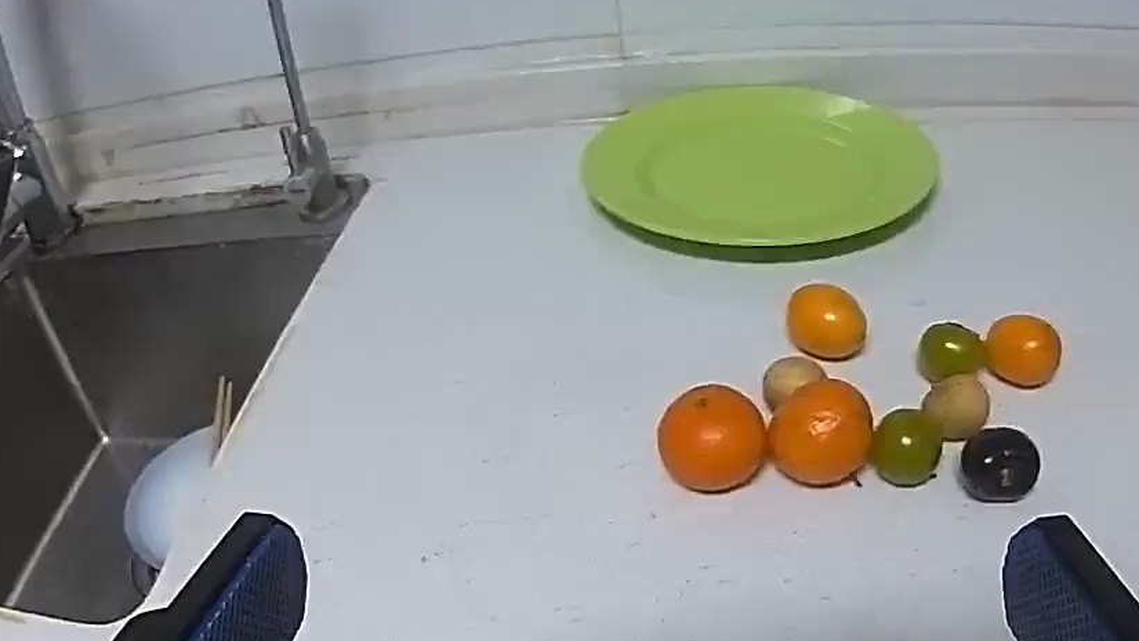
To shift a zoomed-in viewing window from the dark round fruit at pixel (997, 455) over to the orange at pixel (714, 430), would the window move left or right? left
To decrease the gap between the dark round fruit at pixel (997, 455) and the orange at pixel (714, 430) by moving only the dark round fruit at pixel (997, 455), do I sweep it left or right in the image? left
